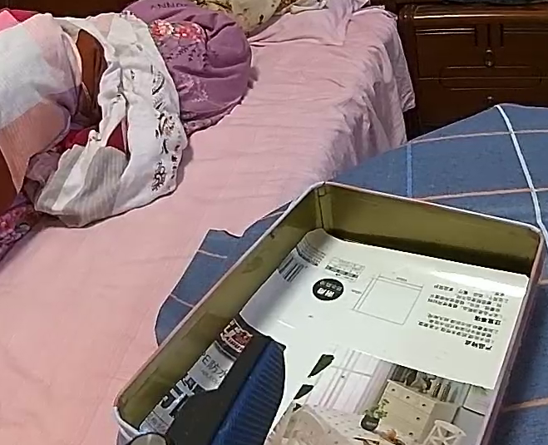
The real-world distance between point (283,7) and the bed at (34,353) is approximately 114 centimetres.
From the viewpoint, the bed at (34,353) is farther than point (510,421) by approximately 35 centimetres.
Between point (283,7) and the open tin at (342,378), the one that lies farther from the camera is point (283,7).
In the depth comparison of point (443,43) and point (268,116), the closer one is point (268,116).
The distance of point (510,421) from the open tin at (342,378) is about 9 centimetres.
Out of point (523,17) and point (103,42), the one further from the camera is point (523,17).
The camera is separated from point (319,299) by 31 centimetres.
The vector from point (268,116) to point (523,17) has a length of 85 centimetres.
